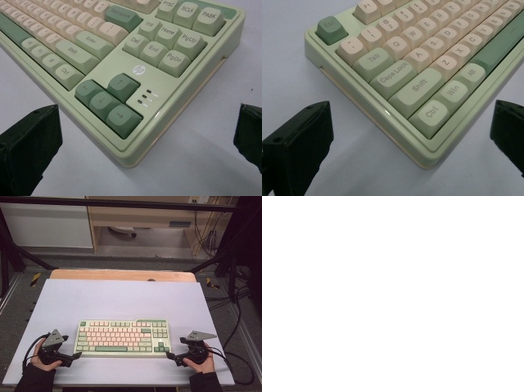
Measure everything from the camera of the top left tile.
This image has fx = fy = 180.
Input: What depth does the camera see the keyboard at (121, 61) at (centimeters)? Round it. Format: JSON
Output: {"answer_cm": 15}
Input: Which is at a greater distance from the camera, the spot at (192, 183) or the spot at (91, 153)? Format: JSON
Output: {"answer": "spot at (91, 153)"}
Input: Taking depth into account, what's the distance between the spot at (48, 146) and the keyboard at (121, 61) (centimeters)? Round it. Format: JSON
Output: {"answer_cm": 9}
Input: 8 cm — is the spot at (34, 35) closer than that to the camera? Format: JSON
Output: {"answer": false}
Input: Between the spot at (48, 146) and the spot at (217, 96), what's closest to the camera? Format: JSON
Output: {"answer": "spot at (48, 146)"}
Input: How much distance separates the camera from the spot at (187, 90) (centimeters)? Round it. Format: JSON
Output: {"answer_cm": 13}
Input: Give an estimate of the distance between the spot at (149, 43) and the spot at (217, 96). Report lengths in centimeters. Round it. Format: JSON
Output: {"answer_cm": 7}
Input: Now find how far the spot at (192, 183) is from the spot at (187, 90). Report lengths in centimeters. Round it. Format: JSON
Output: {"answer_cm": 6}
